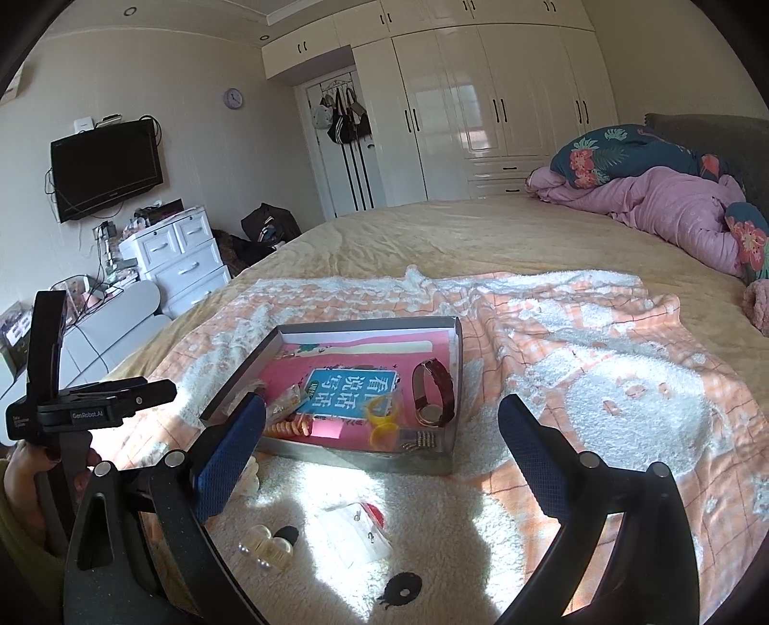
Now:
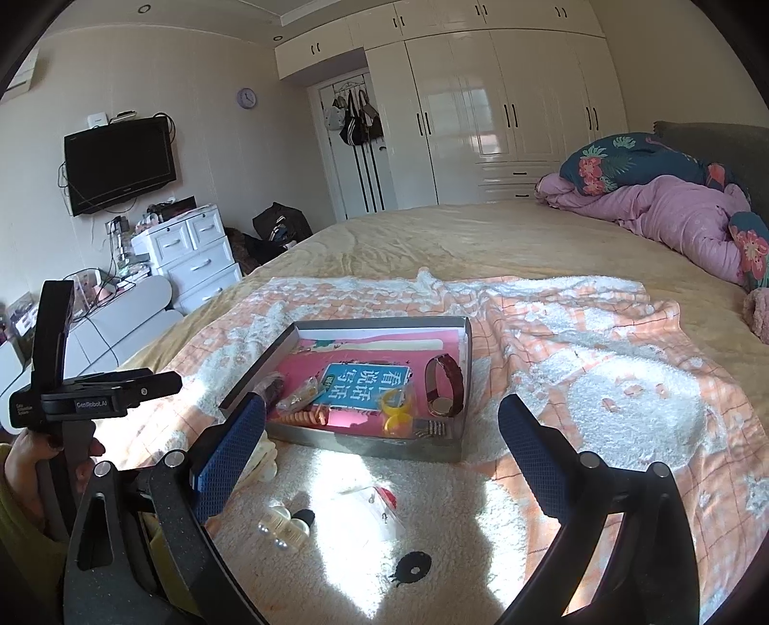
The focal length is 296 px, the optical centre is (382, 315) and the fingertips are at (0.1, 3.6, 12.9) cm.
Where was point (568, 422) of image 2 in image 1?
[568, 428]
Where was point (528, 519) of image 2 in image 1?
[526, 536]
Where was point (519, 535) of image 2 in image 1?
[516, 554]
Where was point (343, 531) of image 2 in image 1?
[327, 550]
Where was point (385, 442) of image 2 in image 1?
[371, 455]
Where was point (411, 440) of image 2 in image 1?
[398, 453]
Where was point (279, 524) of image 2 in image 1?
[260, 544]
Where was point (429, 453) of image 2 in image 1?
[418, 466]
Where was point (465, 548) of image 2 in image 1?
[458, 569]
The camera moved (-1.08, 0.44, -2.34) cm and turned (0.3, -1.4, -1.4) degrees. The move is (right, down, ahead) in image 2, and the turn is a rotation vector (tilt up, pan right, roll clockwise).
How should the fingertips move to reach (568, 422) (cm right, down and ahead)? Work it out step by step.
In image 1: (568, 428)
Lens distortion: too large to triangulate
Depth by eye ≈ 25.1 cm
Right of the camera ≈ 19.7 cm
Down from the camera ≈ 11.2 cm
Offset = (right, down, depth) - fingertips = (19.7, 11.2, 25.1) - (0.1, 3.6, 12.9) = (19.6, 7.6, 12.2) cm
Would the fingertips close on that exact spot? no
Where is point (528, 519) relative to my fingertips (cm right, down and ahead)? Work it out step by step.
In image 1: (526, 536)
Lens distortion: too large to triangulate
Depth by eye ≈ 17.5 cm
Right of the camera ≈ 11.9 cm
Down from the camera ≈ 16.5 cm
Offset = (right, down, depth) - fingertips = (11.9, 16.5, 17.5) - (0.1, 3.6, 12.9) = (11.8, 12.9, 4.6) cm
Would the fingertips close on that exact spot? no
